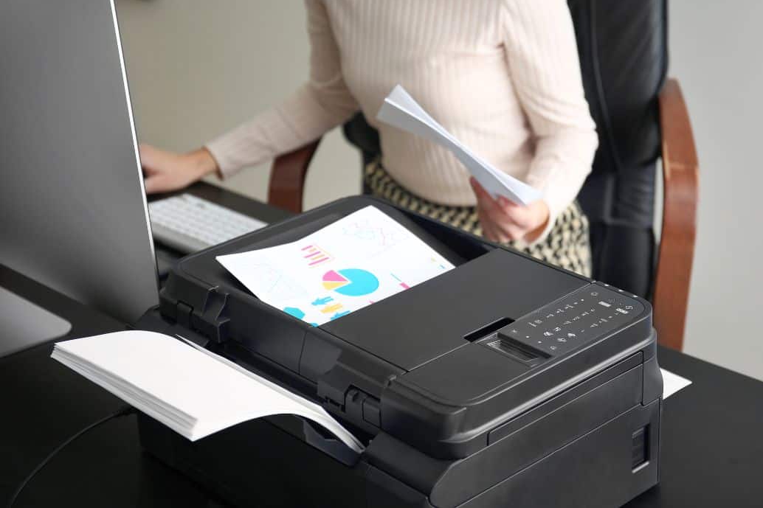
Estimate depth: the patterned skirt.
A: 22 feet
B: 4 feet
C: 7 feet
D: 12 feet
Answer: C
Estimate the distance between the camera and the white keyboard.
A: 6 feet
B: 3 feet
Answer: A
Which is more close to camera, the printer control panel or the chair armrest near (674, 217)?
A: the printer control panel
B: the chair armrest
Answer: A
